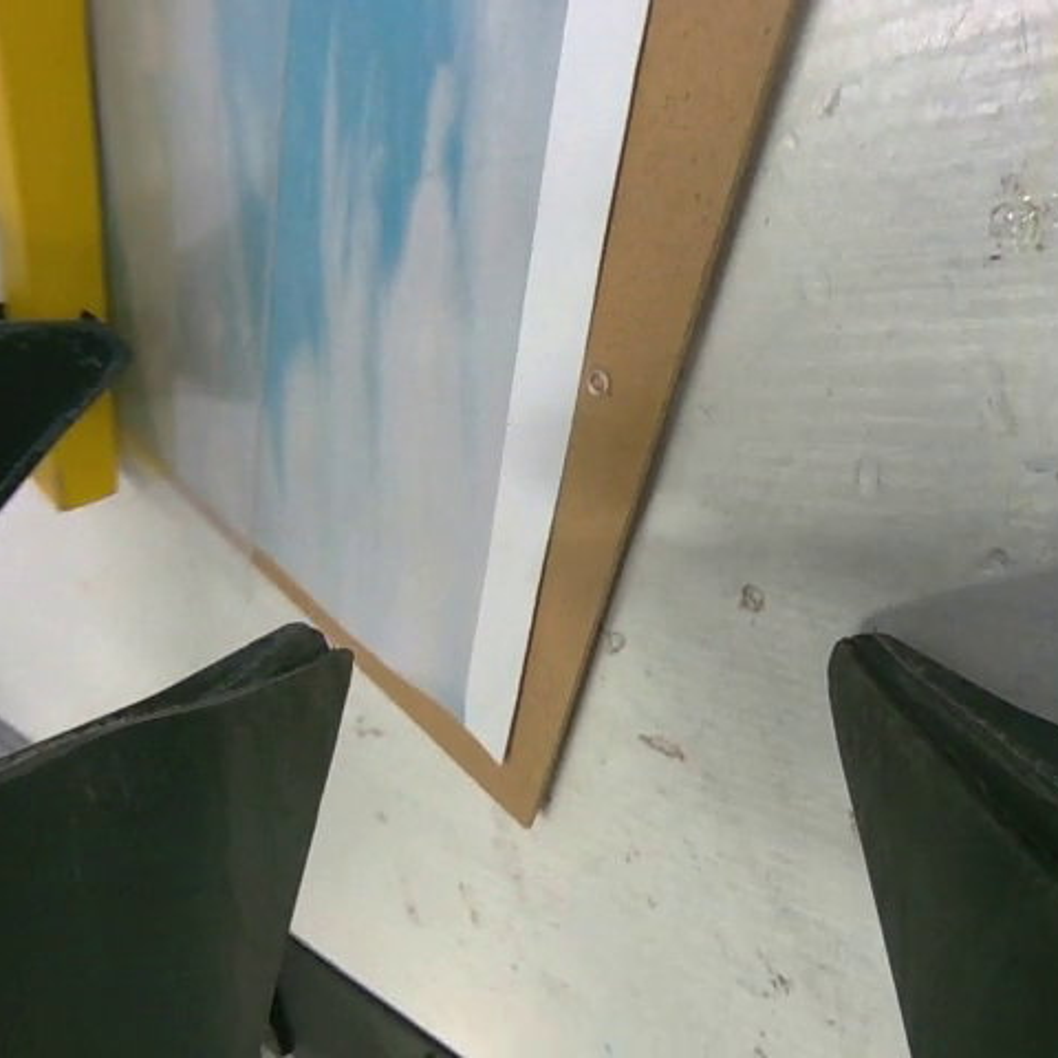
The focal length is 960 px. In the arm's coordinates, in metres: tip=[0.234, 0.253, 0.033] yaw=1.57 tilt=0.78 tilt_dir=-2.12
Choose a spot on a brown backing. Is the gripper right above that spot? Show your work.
Brown backing: at (668, 254)
Where the gripper would land: (692, 573)
Error right in the image ≈ -0.006 m
Error up in the image ≈ 0.055 m
Image right, in the arm's axes = (cos(yaw), sin(yaw)) = (cos(1.57), sin(1.57)) = (0.001, 1.000)
Image up, in the arm's axes = (-sin(yaw), cos(yaw)) = (-1.000, 0.001)
Move = error right * image right + error up * image up = -0.006 * (0.001, 1.000) + 0.055 * (-1.000, 0.001) = (-0.055, -0.006) m
Goal = tip + move = (0.234, 0.253) + (-0.055, -0.006) = (0.179, 0.247) m
Length of the move = sqrt((-0.055)^2 + (-0.006)^2) = 0.055 m
Lined up (within 0.02 m)? 0.055 >= 0.02, so no
